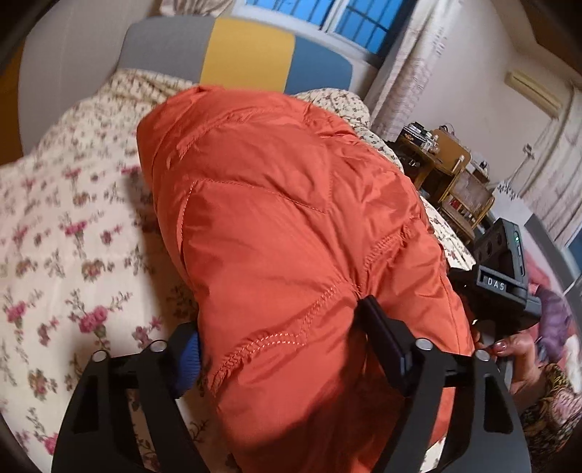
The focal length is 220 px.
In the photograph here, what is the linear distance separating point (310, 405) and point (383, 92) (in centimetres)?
157.8

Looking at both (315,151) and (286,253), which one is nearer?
(286,253)

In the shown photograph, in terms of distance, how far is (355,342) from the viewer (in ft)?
0.33

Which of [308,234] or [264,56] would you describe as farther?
[264,56]

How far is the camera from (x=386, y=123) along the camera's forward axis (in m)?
1.26

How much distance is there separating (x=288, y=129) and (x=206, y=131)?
0.06m

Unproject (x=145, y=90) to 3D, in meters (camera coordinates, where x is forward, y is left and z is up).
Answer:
(0.579, 0.567, 0.593)

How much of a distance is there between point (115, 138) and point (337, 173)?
0.56 meters

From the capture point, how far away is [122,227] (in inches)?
7.58

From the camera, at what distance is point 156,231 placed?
208mm

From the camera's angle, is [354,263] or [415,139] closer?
[354,263]

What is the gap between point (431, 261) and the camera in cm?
12.4

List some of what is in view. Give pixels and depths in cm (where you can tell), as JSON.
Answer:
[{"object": "puffy orange quilted jacket", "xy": [284, 226], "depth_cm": 11.1}, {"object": "floral bedspread", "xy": [66, 226]}]

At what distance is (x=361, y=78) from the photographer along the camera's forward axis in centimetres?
118.9

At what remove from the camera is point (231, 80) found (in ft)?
2.40

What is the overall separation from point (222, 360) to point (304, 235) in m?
0.07

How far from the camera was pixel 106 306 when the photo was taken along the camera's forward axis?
13.5 cm

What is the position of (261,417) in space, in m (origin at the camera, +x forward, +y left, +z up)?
(0.068, 0.012, -0.069)
